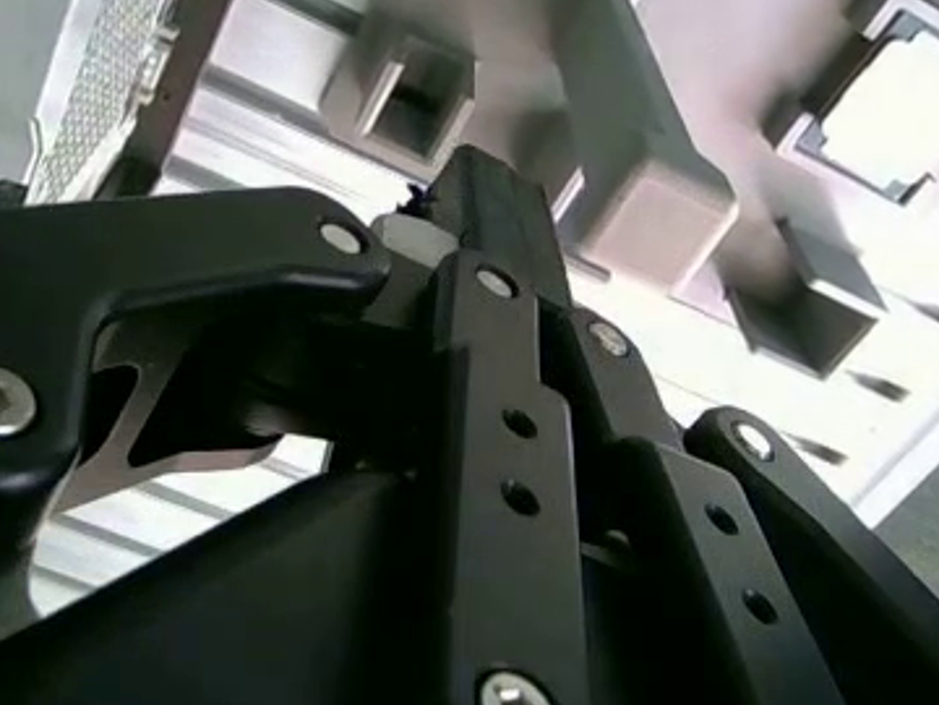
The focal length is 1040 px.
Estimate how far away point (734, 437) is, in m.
0.116
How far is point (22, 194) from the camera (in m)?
0.221
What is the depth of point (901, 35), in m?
0.332
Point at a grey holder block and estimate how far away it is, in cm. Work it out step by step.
Location: (815, 325)
Edges: (770, 355), (845, 252)
Apparent size = sqrt((845 - 770)^2 + (355 - 252)^2) = 127 px
Actual size: about 4.7 cm
Distance from the camera = focal length * actual size / apparent size = 1040 * 4.7 / 127 = 38.5 cm
